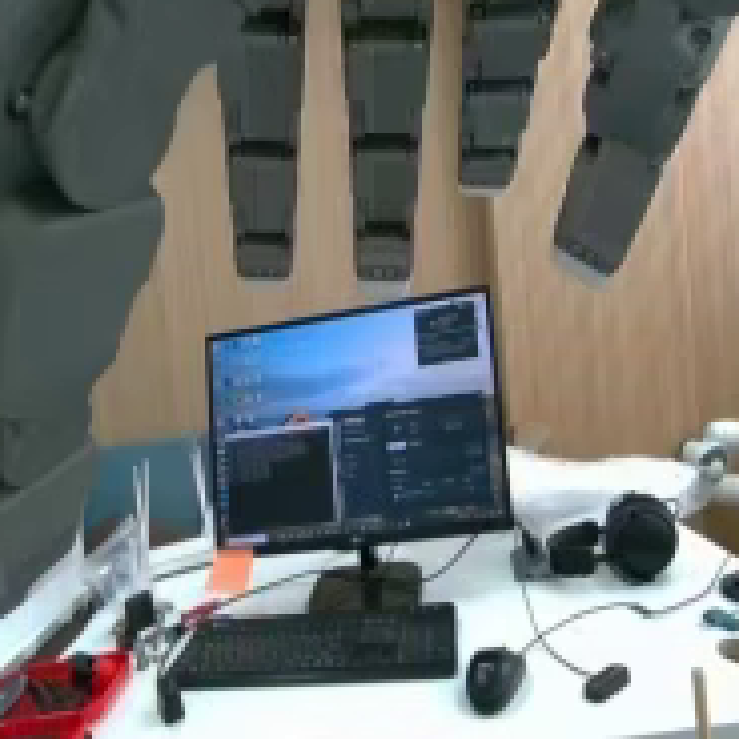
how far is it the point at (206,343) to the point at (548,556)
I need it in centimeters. 70.4 cm
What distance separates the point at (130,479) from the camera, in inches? 97.5 in
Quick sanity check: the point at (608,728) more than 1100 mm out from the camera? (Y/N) N
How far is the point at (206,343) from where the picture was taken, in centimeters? 105.6 cm
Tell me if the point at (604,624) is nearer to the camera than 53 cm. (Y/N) N
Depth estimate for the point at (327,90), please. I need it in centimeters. 261.3 cm
